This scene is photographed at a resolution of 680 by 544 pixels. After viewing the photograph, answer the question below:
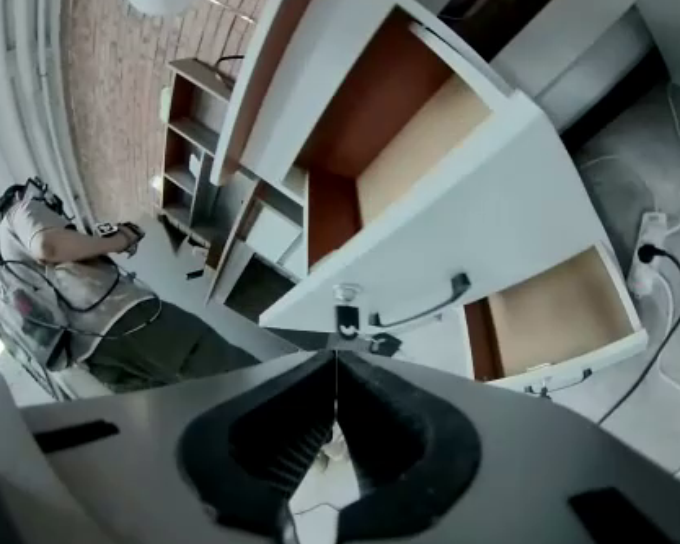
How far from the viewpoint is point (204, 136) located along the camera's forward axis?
2.813 feet

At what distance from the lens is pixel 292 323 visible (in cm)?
29.5

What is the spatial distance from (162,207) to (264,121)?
1.323 metres

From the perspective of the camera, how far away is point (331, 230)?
1.264 ft

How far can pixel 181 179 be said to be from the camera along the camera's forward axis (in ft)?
3.425

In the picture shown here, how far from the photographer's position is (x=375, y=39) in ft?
0.730

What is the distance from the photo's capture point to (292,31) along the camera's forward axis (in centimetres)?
18.9

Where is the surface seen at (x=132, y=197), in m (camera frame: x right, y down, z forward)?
(-1.591, -0.512, 1.497)

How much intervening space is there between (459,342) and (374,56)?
0.762 meters

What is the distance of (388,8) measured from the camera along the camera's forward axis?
15.7cm

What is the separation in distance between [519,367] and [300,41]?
652 mm

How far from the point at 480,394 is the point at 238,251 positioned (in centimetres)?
83.8

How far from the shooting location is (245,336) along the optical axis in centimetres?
140.1

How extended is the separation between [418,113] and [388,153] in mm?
82

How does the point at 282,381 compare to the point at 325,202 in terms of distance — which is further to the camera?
the point at 325,202

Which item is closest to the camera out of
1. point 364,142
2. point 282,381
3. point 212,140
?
point 282,381

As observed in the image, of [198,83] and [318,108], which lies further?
[198,83]

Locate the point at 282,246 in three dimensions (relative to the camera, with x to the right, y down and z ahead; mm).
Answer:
(-170, -73, 721)

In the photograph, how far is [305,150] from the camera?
1.264ft

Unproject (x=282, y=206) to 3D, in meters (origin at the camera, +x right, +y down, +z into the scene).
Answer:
(-0.155, -0.176, 0.639)

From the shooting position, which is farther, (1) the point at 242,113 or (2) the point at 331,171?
(2) the point at 331,171

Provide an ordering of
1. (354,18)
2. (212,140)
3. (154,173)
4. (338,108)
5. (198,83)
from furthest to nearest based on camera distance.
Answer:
(154,173), (212,140), (198,83), (338,108), (354,18)

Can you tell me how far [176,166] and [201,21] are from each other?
0.698 m
